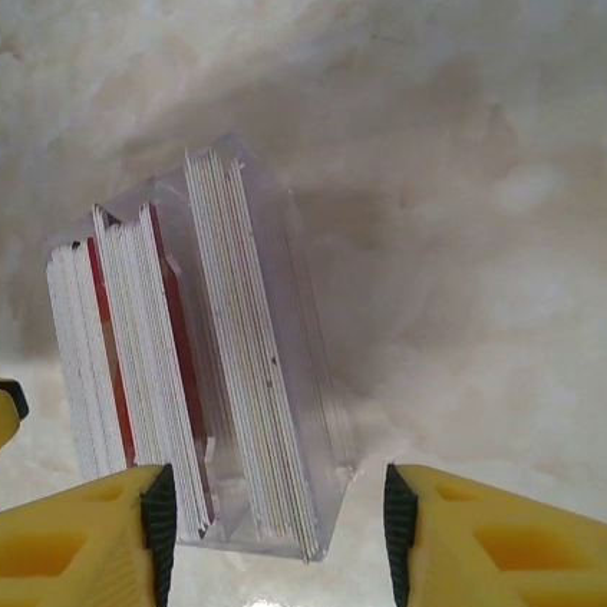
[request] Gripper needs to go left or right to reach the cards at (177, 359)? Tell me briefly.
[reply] Looks like left.
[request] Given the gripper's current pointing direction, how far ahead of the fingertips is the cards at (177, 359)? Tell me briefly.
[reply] 0.050 m.
